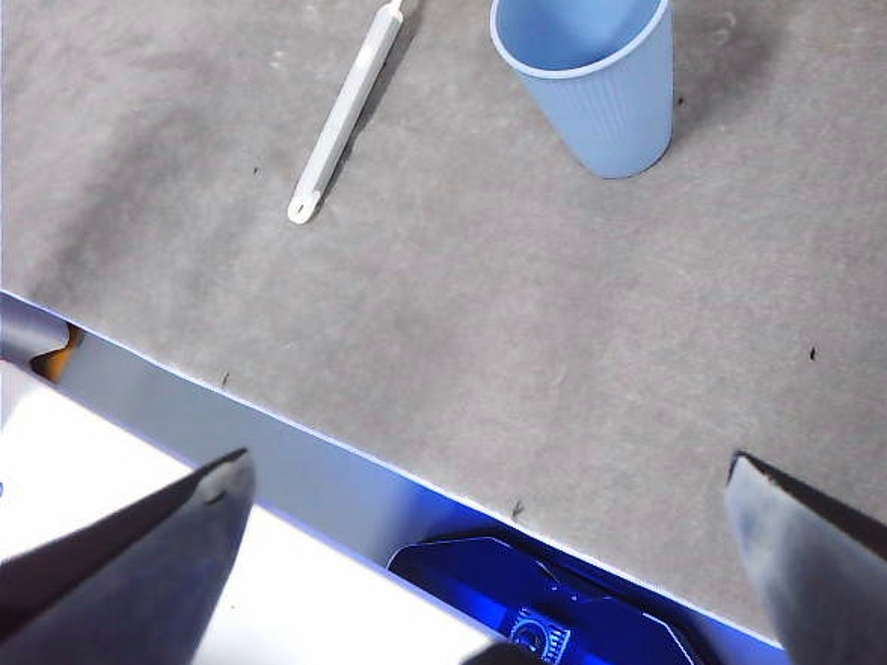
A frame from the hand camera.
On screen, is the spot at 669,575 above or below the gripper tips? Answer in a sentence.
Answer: In the camera image, the spot at 669,575 is below the gripper tips.
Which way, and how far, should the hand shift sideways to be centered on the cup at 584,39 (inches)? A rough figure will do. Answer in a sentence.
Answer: It comes to 2in to the right.
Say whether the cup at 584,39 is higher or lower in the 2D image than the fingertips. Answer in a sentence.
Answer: In the 2D image, the cup at 584,39 appears higher than the fingertips.
